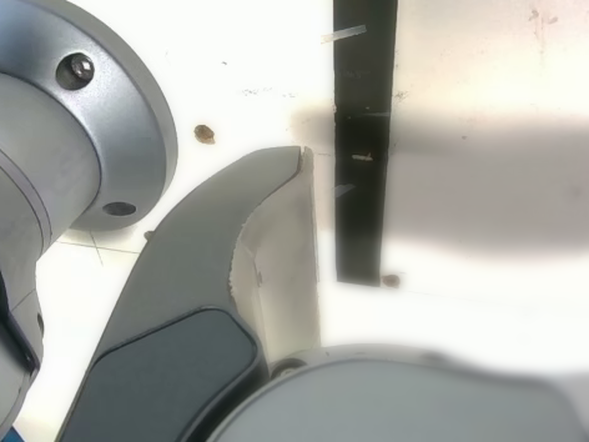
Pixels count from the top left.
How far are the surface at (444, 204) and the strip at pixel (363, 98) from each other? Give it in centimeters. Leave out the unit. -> 5
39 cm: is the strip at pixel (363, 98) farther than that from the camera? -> No
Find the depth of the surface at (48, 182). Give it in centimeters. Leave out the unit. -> 16
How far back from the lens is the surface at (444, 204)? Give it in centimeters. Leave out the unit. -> 19
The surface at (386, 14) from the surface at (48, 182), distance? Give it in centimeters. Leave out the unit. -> 12
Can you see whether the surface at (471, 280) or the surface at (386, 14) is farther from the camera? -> surface at (471, 280)
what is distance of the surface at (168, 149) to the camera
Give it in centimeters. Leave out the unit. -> 19
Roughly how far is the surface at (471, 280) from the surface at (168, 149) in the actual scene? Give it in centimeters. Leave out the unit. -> 14
